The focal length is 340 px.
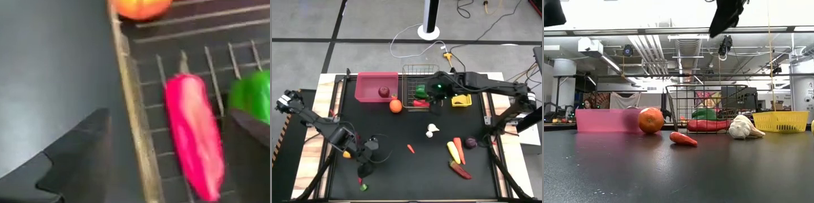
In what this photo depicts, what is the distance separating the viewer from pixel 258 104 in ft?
1.019

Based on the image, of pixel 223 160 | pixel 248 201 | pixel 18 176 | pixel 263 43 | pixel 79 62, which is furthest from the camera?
pixel 263 43

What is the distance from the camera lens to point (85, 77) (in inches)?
14.37

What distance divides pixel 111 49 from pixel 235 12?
15.5cm

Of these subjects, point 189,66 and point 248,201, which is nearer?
point 248,201

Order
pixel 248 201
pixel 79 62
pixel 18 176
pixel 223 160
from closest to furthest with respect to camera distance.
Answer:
1. pixel 18 176
2. pixel 248 201
3. pixel 223 160
4. pixel 79 62

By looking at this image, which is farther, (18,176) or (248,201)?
(248,201)

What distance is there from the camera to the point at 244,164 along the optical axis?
0.301 feet

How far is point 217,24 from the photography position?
393 mm

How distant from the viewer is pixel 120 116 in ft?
1.190

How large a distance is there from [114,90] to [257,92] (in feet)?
0.477

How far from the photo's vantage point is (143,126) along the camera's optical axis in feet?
1.183

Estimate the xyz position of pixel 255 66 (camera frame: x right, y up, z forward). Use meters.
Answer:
(0.139, 0.040, 0.389)

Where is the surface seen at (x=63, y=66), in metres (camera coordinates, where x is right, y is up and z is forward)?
(-0.076, 0.037, 0.364)

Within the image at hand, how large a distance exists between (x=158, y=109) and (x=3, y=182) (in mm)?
306

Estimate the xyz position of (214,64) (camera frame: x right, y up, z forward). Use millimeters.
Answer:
(90, 42, 384)

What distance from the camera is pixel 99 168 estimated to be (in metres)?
0.089

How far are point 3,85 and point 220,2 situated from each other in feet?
0.858

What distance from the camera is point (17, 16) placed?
36.7cm

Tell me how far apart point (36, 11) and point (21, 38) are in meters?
0.035

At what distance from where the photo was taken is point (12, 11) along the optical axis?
368mm

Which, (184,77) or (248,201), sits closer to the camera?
(248,201)
